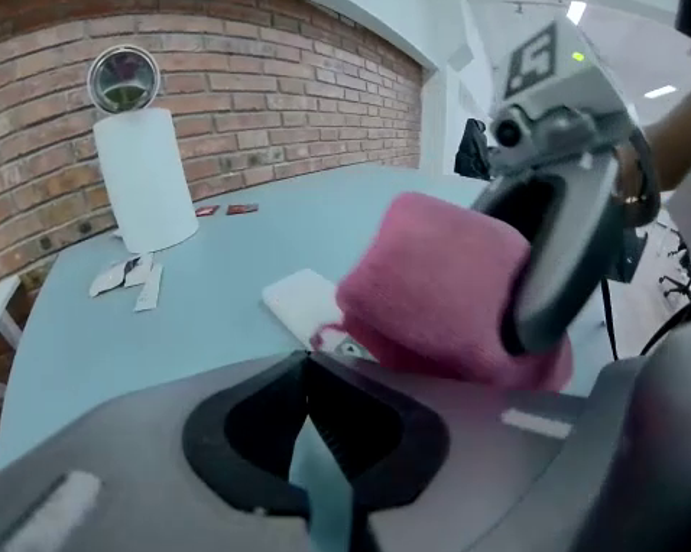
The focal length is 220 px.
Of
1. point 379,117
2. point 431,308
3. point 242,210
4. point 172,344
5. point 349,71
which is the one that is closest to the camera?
point 431,308

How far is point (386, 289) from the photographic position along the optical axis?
71 millimetres

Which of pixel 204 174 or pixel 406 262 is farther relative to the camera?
pixel 204 174

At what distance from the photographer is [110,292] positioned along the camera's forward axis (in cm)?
17.4

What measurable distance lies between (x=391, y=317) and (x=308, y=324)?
0.105 meters

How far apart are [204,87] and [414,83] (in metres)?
1.457

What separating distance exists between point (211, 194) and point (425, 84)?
175.1 centimetres

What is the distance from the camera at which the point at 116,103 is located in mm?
168

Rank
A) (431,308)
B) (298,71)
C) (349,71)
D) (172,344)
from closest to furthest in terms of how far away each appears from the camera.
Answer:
(431,308)
(172,344)
(298,71)
(349,71)

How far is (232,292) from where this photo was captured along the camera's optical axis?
204mm

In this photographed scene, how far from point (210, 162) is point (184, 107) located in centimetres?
16.3

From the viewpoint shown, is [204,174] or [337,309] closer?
[337,309]

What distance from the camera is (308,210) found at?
1.345ft

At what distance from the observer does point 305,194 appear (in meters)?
0.512

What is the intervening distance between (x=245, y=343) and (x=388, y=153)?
1339 millimetres

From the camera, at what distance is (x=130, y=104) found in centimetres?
19.1

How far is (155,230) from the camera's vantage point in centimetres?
24.8

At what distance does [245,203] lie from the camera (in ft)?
1.510

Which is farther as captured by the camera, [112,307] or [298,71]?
[298,71]

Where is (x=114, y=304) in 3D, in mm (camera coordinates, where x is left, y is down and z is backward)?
(250, 42, -162)

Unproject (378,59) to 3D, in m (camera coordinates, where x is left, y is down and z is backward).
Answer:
(-0.226, -1.092, -0.820)

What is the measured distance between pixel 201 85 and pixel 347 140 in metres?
0.658

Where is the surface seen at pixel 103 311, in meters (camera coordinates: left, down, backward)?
(0.256, 0.050, -0.150)
